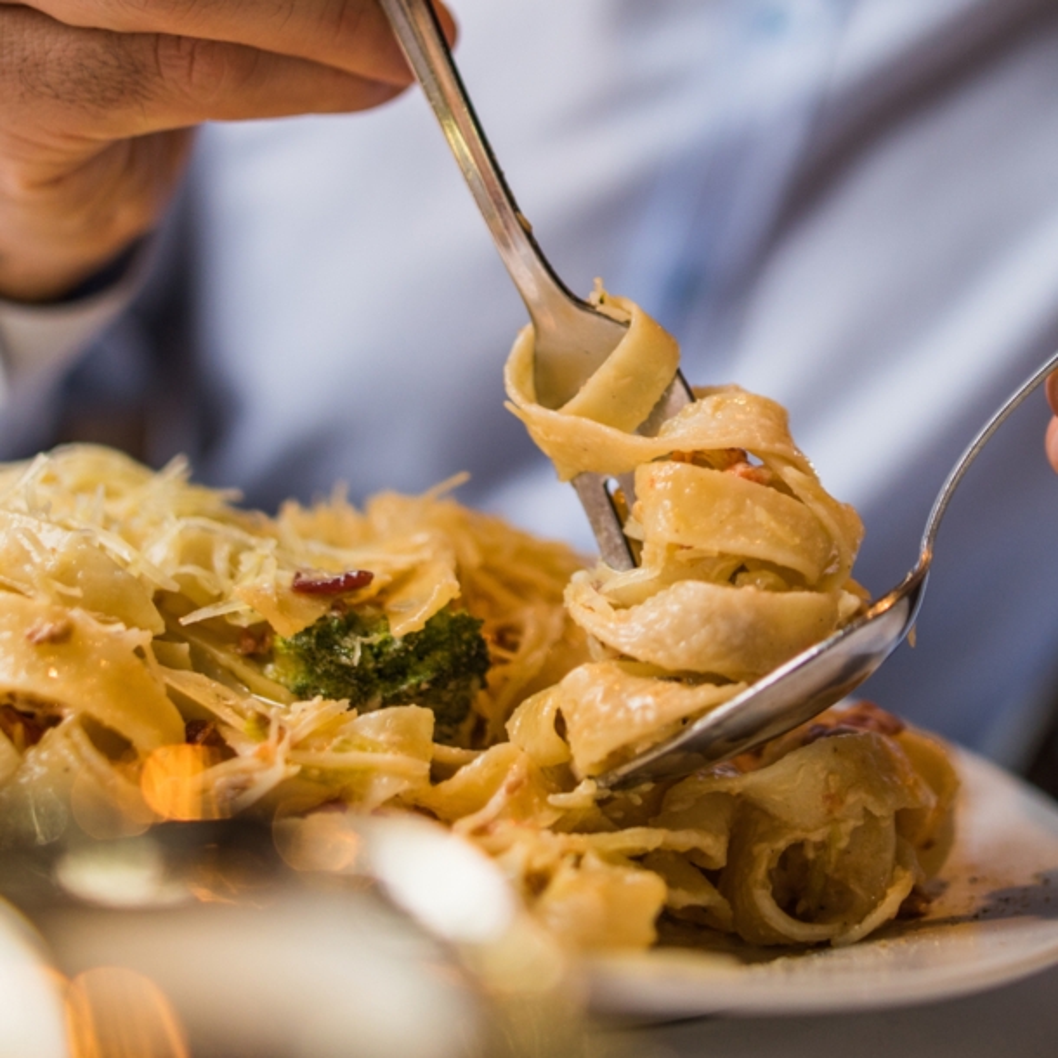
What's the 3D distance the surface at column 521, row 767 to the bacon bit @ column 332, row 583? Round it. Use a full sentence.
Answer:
The estimated distance from the bacon bit @ column 332, row 583 to the surface at column 521, row 767 is 0.05 meters.
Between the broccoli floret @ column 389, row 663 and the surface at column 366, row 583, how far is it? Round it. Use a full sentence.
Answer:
The real-world distance between the surface at column 366, row 583 and the broccoli floret @ column 389, row 663 is approximately 0.02 meters.
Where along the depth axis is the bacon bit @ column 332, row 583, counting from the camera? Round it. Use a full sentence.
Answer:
The bacon bit @ column 332, row 583 sits 0.29 meters from the camera.
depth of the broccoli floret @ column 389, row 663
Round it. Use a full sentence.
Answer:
Seen from the camera, the broccoli floret @ column 389, row 663 lies at a depth of 0.28 meters.
